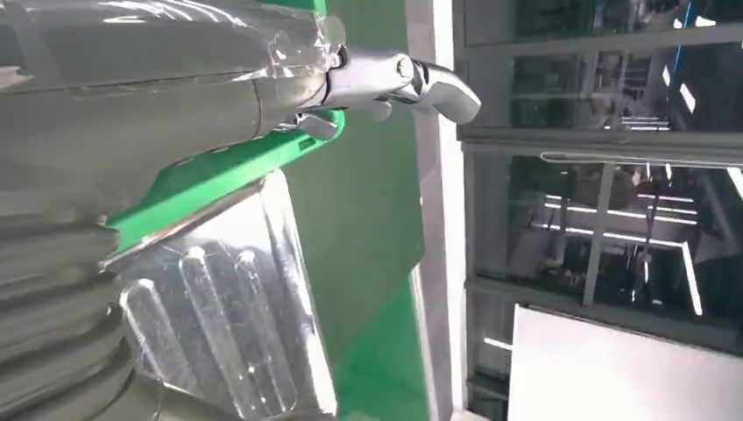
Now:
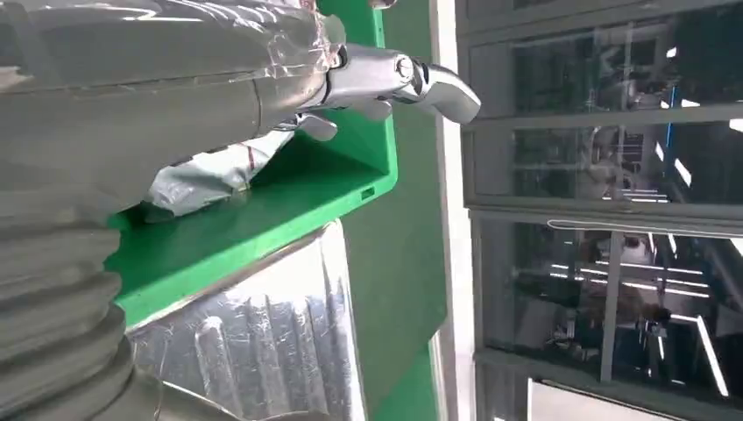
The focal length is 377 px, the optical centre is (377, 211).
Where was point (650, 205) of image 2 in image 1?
[649, 135]
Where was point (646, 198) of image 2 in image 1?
[646, 126]
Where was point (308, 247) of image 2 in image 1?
[249, 200]
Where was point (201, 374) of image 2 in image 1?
[137, 331]
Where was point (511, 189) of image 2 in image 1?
[507, 119]
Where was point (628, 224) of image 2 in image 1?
[623, 156]
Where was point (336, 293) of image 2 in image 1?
[283, 244]
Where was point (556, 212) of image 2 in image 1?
[550, 144]
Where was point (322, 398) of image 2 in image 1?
[278, 343]
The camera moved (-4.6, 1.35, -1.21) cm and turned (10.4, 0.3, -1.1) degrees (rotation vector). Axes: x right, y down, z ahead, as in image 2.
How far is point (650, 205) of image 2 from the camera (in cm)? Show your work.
Match in image 1: (649, 135)
Lens distortion: small
With the camera's turn undone = (649, 135) rotated by (-10.4, -0.3, 1.1) degrees = (642, 210)
Parallax in x = 642 - 650 = -8 px, too small to triangulate
Estimated depth ≈ 154.6 cm
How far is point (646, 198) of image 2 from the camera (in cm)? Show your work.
Match in image 1: (646, 126)
Lens distortion: small
With the camera's turn undone = (646, 126) rotated by (-10.4, -0.3, 1.1) degrees = (638, 201)
Parallax in x = 638 - 646 = -8 px, too small to triangulate
Estimated depth ≈ 155.6 cm
